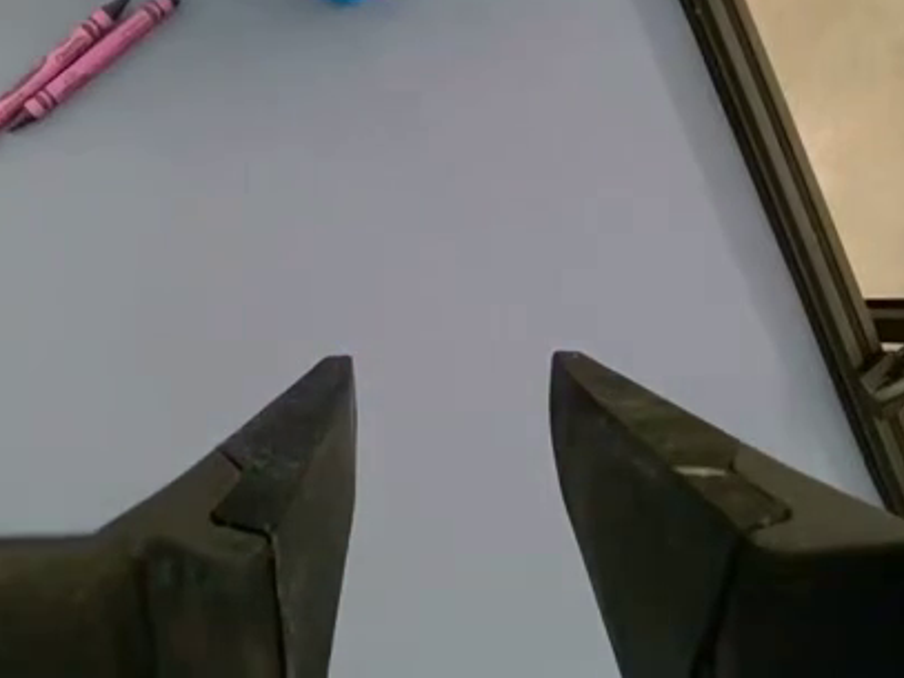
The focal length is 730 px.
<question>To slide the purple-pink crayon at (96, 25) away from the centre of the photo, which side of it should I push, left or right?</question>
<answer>Right</answer>
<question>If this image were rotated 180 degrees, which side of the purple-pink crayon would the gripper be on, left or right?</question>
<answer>Left</answer>
